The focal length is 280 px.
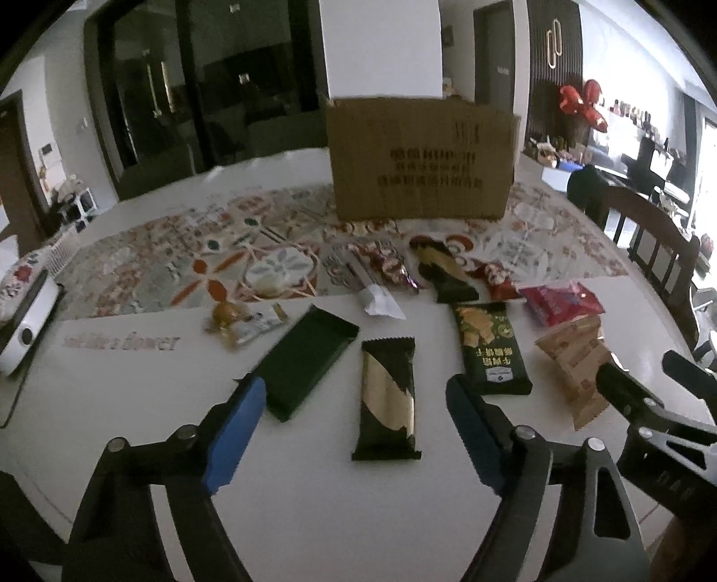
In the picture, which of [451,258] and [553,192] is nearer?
[451,258]

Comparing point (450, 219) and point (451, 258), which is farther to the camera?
point (450, 219)

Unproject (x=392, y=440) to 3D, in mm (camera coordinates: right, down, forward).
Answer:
(22, 79, 146)

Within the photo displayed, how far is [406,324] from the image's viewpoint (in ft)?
0.712

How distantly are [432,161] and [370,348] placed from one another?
22.2 centimetres

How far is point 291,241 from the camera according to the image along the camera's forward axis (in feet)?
1.047

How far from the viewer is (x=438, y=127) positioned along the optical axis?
0.242 meters

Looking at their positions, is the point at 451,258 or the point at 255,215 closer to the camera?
the point at 451,258

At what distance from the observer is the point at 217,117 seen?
3.831 feet

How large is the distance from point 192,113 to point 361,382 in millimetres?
1794

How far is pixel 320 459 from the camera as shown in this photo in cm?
14.8

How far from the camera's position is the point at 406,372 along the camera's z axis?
0.180 metres

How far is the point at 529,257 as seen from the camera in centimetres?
27.0

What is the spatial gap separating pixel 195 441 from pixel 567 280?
13.34 inches

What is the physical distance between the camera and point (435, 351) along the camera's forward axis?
197 mm

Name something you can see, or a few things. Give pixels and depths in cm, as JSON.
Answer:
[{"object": "cardboard box", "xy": [421, 161], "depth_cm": 27.4}, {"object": "dark green bar", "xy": [309, 363], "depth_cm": 18.9}, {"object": "green cracker pack", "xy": [491, 347], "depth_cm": 18.1}, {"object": "patterned table runner", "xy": [224, 251], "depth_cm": 31.9}, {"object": "black-and-gold bar", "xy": [388, 399], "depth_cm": 16.5}, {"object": "white wrapper", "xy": [381, 302], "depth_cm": 21.7}]

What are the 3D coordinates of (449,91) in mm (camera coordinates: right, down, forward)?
(1275, -2896, 2750)

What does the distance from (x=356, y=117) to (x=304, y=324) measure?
0.704ft
